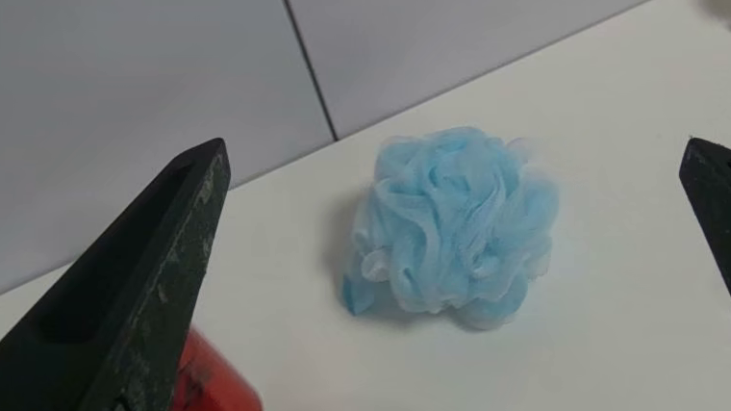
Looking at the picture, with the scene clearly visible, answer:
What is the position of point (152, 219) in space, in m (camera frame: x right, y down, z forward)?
(-0.033, 0.002, 0.099)

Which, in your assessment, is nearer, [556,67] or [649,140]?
[649,140]

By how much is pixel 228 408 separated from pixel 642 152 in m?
0.374

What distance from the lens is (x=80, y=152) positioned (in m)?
0.486

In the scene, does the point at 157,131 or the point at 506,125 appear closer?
the point at 157,131

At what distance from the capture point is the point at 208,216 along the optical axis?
0.113 meters

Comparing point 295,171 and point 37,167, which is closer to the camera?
point 37,167

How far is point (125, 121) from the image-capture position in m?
0.481

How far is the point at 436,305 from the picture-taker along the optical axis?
0.406 m

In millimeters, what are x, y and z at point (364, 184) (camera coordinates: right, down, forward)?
(0, -19, 545)

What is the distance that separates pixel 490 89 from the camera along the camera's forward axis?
579 mm

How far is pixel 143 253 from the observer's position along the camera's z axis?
0.304 ft

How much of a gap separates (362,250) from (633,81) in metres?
0.310

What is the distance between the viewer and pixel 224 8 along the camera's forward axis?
44.1 cm

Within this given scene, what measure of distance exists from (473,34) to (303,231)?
0.231 metres

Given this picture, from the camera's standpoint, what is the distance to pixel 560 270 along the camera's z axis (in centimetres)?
45.9

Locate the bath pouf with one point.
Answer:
[453,225]

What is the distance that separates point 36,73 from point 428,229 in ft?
0.934
